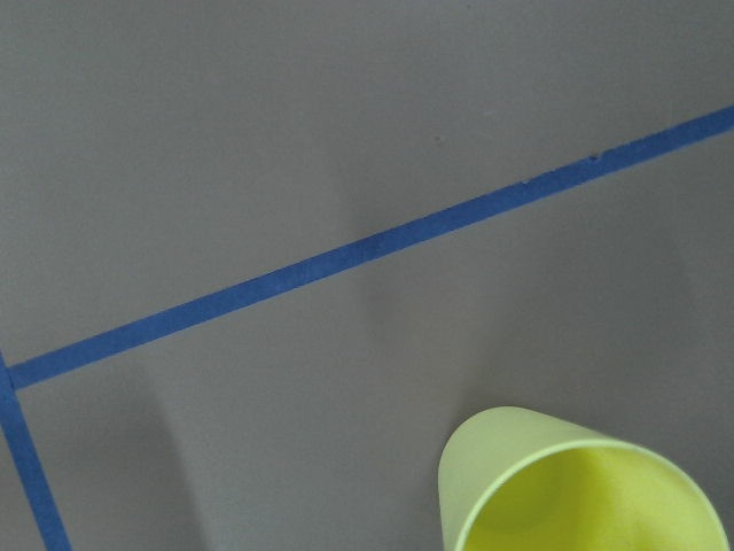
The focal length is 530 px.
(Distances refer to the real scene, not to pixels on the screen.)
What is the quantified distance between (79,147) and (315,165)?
3.85 inches

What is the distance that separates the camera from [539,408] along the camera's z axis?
0.226 m

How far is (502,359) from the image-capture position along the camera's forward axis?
226mm

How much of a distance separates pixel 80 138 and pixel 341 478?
17.8 centimetres

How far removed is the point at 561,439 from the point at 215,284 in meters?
0.144

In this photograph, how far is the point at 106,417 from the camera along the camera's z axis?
22.0 centimetres

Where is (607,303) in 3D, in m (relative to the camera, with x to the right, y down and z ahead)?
(0.102, 0.011, 0.227)

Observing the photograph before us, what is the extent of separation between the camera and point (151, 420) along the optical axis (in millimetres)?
221

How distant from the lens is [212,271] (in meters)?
0.222

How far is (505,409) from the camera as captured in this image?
0.215 m

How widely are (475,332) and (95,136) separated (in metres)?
0.178

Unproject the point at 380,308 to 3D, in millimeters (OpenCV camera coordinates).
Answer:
(5, 12, 224)

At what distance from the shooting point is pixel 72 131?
220mm

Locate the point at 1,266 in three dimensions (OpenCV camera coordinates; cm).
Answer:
(-15.1, -0.5, 21.9)

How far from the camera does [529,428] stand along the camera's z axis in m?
0.181

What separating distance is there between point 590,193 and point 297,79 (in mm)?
133

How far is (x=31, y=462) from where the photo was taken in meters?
0.219

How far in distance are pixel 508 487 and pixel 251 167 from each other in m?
0.171
